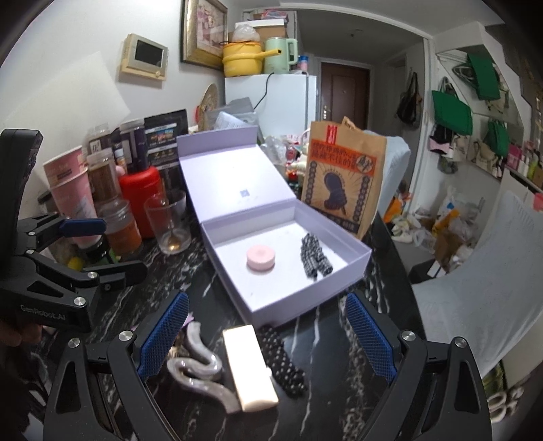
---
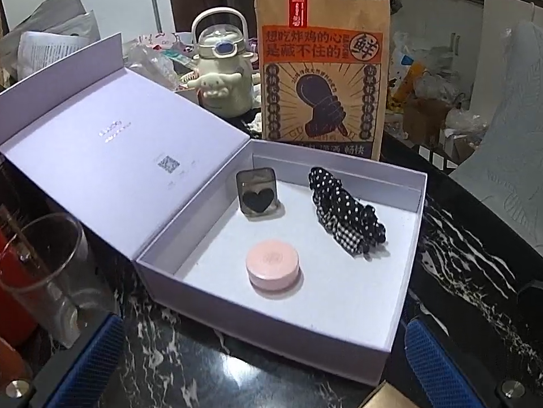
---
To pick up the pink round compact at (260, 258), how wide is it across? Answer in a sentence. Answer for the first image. The width of the pink round compact at (260, 258) is 48 mm.
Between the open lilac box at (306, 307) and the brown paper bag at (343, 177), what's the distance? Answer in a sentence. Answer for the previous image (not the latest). In the real scene, the open lilac box at (306, 307) and the brown paper bag at (343, 177) are separated by 254 mm, point to point.
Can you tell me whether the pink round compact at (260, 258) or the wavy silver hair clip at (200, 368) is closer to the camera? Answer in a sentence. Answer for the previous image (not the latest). Out of the pink round compact at (260, 258) and the wavy silver hair clip at (200, 368), closest to the camera is the wavy silver hair clip.
